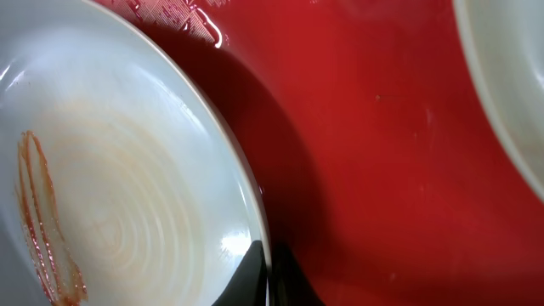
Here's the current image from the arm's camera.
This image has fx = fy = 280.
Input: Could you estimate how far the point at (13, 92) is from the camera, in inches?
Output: about 5 inches
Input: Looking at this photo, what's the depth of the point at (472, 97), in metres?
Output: about 0.07 metres
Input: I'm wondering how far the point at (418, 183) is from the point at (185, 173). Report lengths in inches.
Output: about 3 inches
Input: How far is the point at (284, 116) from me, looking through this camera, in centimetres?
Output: about 9 centimetres
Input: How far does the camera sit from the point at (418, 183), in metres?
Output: about 0.08 metres
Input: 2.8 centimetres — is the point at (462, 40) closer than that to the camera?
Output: no
